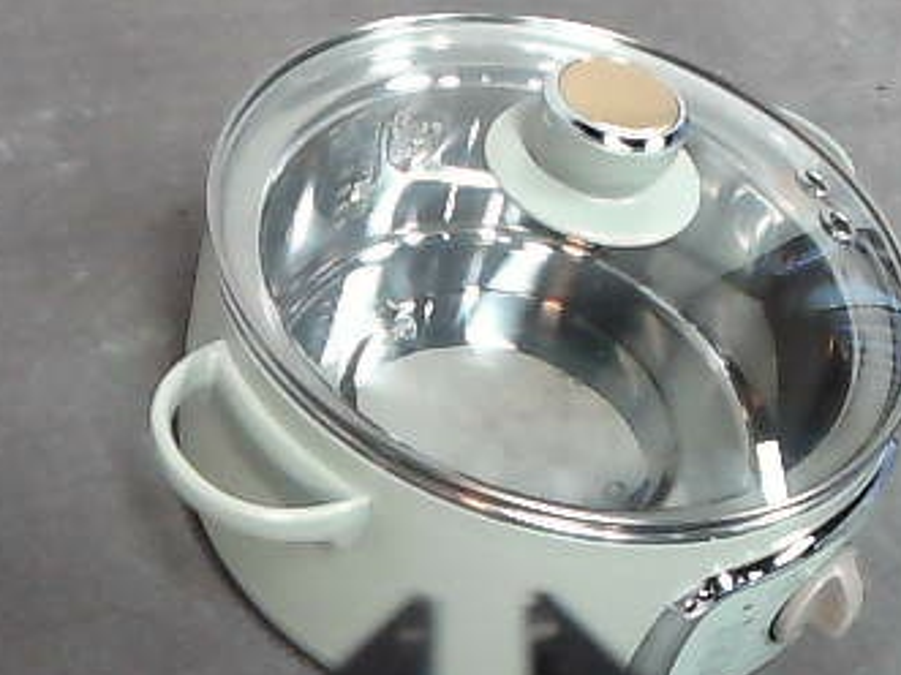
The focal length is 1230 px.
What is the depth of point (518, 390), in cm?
52.5
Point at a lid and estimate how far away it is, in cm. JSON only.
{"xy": [572, 281], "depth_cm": 51.3}
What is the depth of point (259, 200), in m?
0.40
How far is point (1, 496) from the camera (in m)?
0.46
